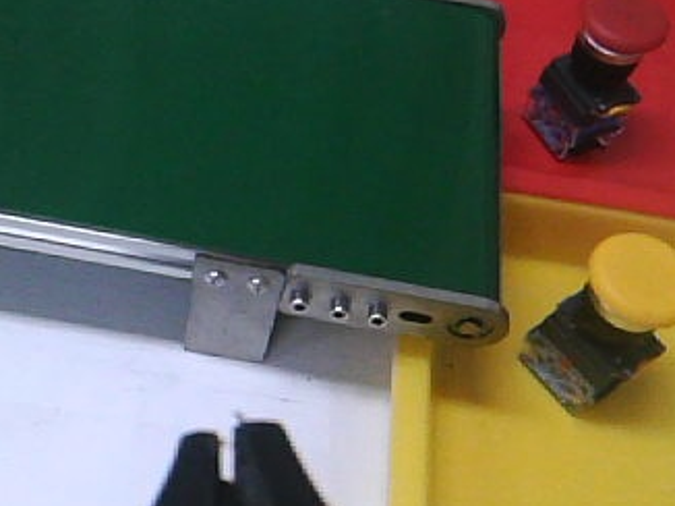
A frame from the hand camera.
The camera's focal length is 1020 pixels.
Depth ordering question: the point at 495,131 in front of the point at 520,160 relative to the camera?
yes

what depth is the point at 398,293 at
362 millimeters

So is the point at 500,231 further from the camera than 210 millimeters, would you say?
yes

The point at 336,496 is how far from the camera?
391 millimeters

